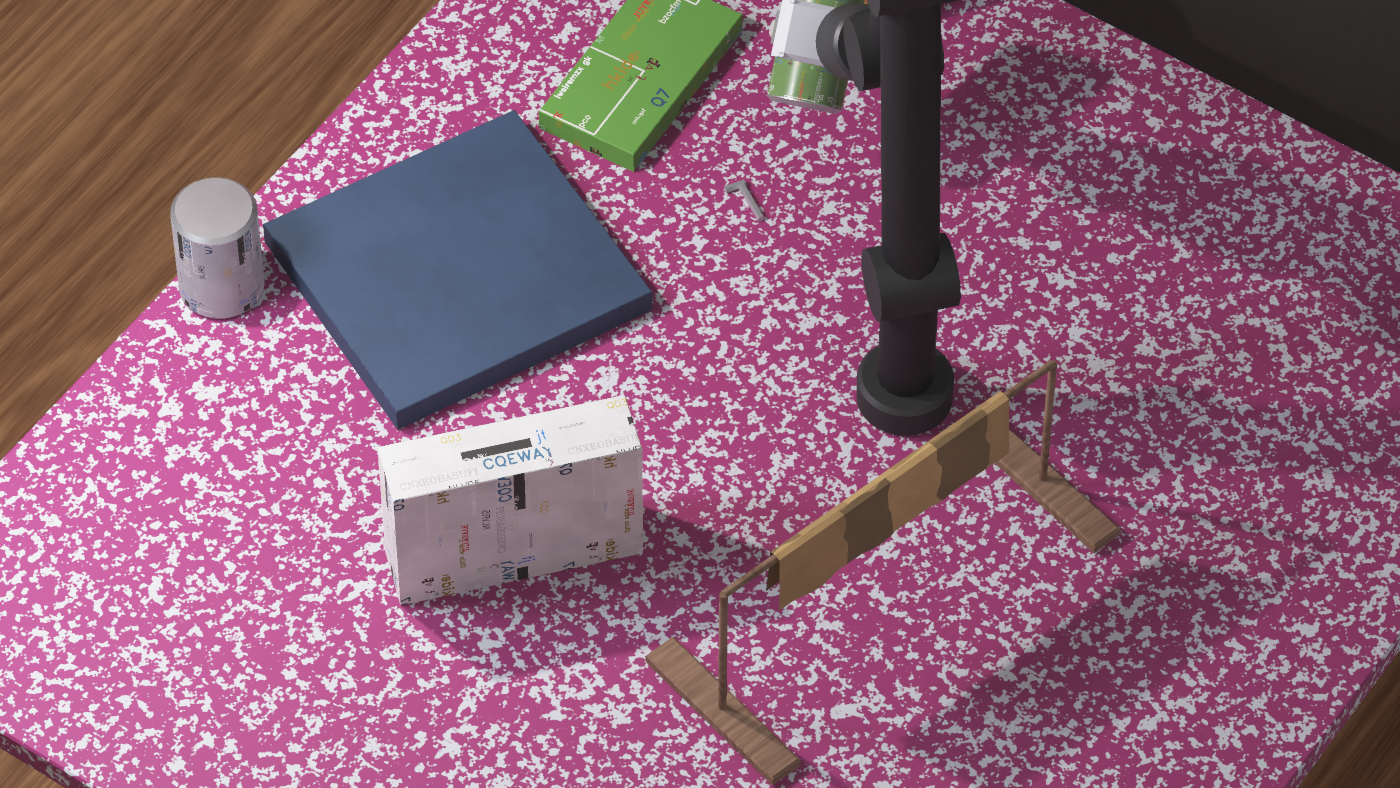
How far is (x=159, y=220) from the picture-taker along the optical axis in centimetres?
591.0

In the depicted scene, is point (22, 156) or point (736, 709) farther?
point (22, 156)

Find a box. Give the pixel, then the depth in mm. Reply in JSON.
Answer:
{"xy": [512, 499], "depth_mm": 4568}

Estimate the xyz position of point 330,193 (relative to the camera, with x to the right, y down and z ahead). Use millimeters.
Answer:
(-322, -175, 4875)

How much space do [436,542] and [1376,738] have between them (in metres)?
1.30

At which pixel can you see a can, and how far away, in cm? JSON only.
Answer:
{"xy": [217, 247], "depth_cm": 474.2}

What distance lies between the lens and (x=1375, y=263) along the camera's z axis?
191.58 inches

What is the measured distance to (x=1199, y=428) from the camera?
15.610 ft

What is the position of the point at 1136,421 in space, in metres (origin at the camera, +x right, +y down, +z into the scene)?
(0.372, 0.023, 4.762)

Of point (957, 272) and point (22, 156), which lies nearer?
point (957, 272)

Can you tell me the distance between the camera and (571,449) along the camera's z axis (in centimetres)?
455.8

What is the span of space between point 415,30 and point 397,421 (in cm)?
44.8

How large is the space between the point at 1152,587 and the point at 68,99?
1.78 meters

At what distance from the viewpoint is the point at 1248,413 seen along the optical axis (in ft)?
15.64

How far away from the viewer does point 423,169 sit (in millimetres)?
4892

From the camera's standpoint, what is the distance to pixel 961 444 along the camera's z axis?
4.55 m

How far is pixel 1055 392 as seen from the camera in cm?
478.1

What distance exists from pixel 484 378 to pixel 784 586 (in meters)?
0.41
